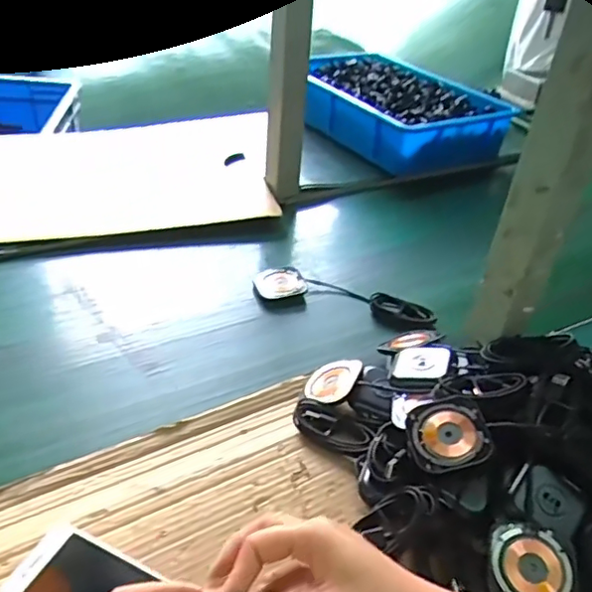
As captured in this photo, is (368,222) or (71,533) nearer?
(71,533)

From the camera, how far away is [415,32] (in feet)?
7.592

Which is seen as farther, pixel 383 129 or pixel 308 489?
pixel 383 129

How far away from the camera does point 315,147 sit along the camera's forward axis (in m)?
1.081

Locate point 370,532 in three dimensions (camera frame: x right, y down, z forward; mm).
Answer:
(56, 177, 445)

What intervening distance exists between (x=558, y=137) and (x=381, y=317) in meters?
0.310

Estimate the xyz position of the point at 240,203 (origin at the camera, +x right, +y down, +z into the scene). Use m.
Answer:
(-0.081, -0.136, 0.870)

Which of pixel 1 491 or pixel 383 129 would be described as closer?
pixel 1 491

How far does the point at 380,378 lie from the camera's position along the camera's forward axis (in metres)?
0.558

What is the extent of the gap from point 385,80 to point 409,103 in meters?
0.126

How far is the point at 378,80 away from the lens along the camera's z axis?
120.9 centimetres

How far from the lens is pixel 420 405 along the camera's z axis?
1.680ft

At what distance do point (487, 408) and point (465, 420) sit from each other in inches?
1.23

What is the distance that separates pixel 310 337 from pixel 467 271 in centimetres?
20.6

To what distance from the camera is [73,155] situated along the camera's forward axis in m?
1.001

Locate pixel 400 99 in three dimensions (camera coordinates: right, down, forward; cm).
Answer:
(19.8, -37.1, 112.6)

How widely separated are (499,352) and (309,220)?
19.11 inches

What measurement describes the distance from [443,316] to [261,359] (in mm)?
224

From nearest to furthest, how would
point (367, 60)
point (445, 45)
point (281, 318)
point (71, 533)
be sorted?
point (71, 533) → point (281, 318) → point (367, 60) → point (445, 45)

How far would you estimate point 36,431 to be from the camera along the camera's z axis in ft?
1.884

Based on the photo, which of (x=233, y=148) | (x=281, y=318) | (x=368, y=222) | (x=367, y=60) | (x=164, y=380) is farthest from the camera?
(x=367, y=60)

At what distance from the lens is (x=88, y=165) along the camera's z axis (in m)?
0.972

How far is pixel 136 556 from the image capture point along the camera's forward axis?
433 mm
